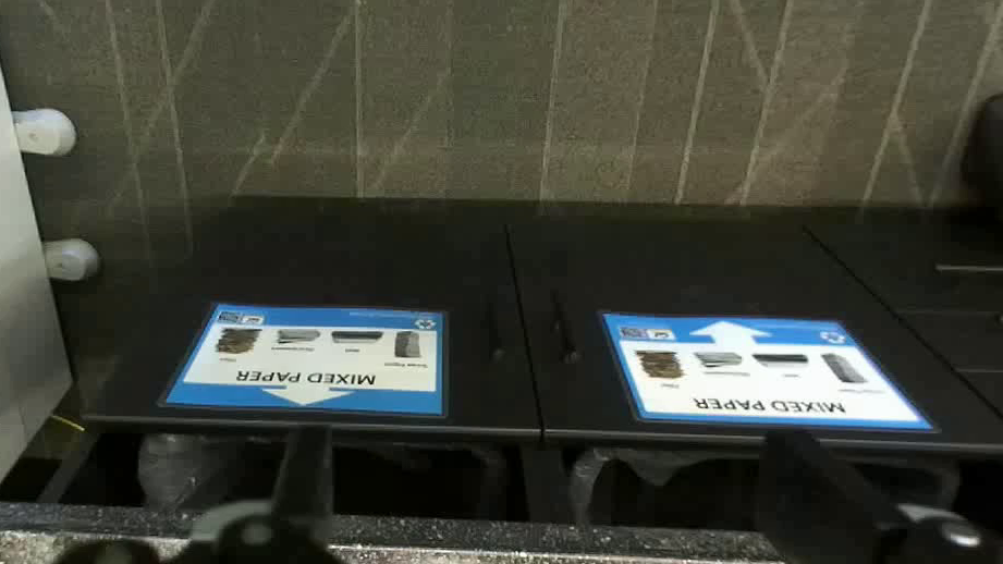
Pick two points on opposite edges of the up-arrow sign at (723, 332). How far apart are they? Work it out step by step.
Real span: about 8.4 cm
Edges: (692, 332), (767, 332)
Span in pixels = 767 - 692 = 75 px
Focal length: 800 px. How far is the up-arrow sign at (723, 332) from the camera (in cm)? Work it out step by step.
Distance = focal length * real span / span in pixels = 800 * 8.4 / 75 = 89.6 cm
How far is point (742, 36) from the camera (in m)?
1.175
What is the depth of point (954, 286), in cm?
98.7
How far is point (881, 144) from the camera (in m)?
1.238
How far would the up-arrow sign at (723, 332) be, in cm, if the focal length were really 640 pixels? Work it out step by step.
Distance = focal length * real span / span in pixels = 640 * 8.4 / 75 = 71.7 cm
